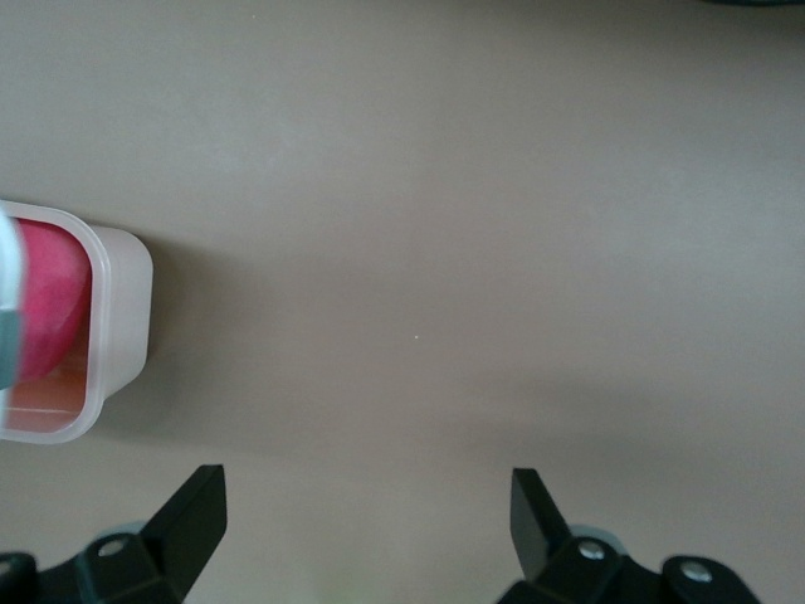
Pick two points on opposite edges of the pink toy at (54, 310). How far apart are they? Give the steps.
Real span ≈ 14.6 cm
Edges: (53, 225), (55, 367)
Span in the image = √((55 − 53)² + (367 − 225)²) = 142 px
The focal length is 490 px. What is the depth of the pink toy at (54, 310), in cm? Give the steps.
Depth = focal length × real span / span in the image = 490 × 14.6 / 142 = 50.4 cm
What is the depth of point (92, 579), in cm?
9.6
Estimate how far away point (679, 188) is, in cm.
57.7
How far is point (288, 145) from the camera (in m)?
0.580
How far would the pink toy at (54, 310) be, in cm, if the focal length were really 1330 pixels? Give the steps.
Depth = focal length × real span / span in the image = 1330 × 14.6 / 142 = 136.7 cm
